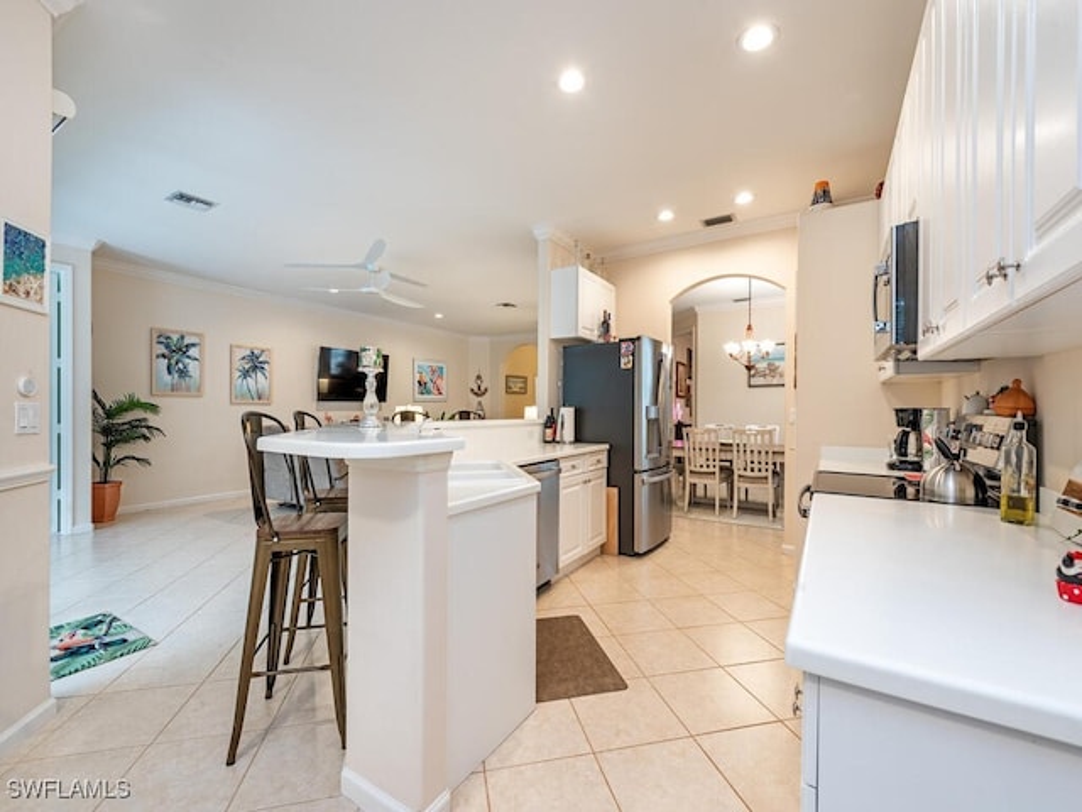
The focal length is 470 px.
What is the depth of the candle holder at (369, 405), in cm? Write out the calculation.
Edge pixels: (370, 369), (370, 433)
Physical size ≈ 20.6 cm
Size in pixels = 433 - 369 = 64 px
Depth = focal length * physical size / size in pixels = 470 * 20.6 / 64 = 151.3 cm
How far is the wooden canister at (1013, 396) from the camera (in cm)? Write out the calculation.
Edge pixels: (990, 402), (1035, 402)
Physical size ≈ 13.8 cm
Size in pixels = 1035 - 990 = 45 px
Depth = focal length * physical size / size in pixels = 470 * 13.8 / 45 = 144.1 cm
